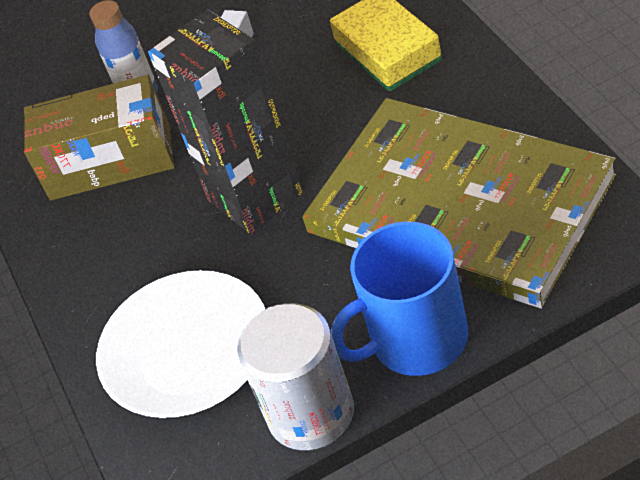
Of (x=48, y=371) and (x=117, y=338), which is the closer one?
(x=117, y=338)

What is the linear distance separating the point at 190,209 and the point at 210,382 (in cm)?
21.2

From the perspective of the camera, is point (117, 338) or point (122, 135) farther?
point (122, 135)

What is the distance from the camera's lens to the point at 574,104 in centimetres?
254.1

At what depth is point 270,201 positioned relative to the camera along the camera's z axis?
1231 mm

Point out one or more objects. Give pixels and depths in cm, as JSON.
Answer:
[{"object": "book", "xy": [467, 194], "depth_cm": 118.3}, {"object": "bottle", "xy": [118, 44], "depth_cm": 132.4}]

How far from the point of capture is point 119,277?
1.236 m

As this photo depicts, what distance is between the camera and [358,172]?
4.030 ft

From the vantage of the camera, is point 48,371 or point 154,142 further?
point 48,371

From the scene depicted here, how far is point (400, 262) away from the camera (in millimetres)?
1107

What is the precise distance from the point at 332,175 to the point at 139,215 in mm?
199

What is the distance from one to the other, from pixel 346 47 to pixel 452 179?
9.32 inches

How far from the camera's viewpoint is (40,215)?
131.1 cm

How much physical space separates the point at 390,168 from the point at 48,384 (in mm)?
1310

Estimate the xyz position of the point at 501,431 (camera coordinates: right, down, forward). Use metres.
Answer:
(0.293, 0.309, 2.111)

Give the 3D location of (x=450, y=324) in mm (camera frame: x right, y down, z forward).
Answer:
(106, 69, 1064)

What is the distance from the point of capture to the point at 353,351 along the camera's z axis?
42.62 inches

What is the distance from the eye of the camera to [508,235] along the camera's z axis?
3.751ft
